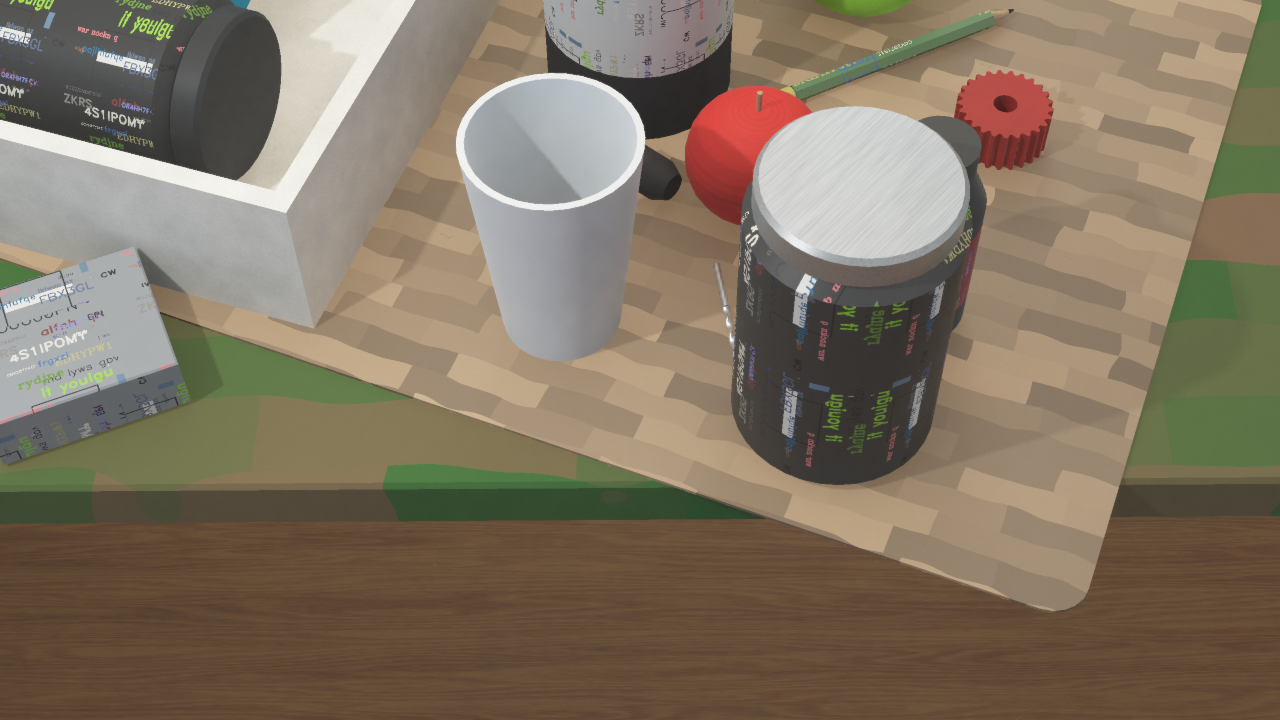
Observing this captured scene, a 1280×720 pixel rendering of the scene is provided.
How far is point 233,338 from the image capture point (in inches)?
30.80

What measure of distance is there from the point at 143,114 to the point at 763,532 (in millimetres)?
856

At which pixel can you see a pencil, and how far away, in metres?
(896, 54), 0.872 metres

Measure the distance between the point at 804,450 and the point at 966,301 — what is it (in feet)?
0.41

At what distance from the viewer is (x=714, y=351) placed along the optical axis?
30.49 inches

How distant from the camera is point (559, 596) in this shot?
4.886 ft

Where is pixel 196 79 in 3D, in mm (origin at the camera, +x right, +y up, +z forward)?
(-187, 118, 765)

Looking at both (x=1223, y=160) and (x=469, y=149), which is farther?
(x=1223, y=160)

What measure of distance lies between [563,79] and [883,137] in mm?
138

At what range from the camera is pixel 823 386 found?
675 millimetres

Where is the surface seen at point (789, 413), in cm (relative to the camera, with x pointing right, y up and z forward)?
(5.8, -2.1, 69.7)

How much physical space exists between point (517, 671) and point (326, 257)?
73.4 centimetres

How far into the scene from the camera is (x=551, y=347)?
30.02 inches

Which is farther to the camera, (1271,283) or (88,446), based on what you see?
(1271,283)

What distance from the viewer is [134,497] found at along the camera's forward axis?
742mm

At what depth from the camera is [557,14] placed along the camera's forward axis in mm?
813

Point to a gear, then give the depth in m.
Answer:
(1006, 117), 0.828 m

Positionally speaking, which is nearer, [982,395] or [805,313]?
[805,313]

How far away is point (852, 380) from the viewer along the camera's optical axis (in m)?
0.67
